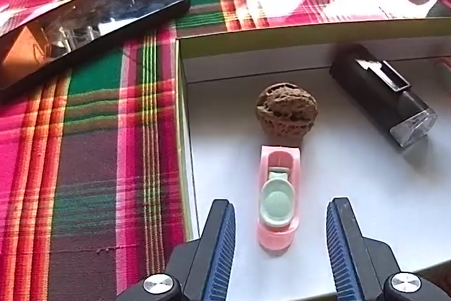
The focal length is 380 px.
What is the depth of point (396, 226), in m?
0.173
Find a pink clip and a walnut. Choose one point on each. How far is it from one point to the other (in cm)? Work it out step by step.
Pink clip: at (280, 162), depth: about 17.6 cm
Walnut: at (284, 109), depth: about 18.7 cm
Difference in the image plane: about 2.5 cm
Depth difference = 18.7 - 17.6 = 1.1 cm
Distance = sqrt(difference in the image plane^2 + depth difference^2) = sqrt(2.5^2 + 1.1^2) = 2.7 cm
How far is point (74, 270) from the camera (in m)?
0.150
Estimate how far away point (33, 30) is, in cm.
24.6
